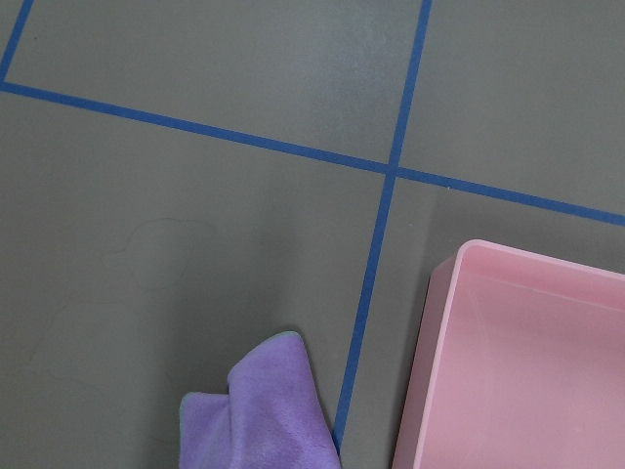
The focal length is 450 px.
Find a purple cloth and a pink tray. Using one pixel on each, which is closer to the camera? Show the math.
Purple cloth: at (268, 424), depth: about 33.8 cm
Pink tray: at (518, 386), depth: about 40.2 cm
Comparison: 33.8 < 40.2
Answer: purple cloth
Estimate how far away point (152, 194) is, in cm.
43.0
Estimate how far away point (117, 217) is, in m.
0.427
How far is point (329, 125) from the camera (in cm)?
44.2
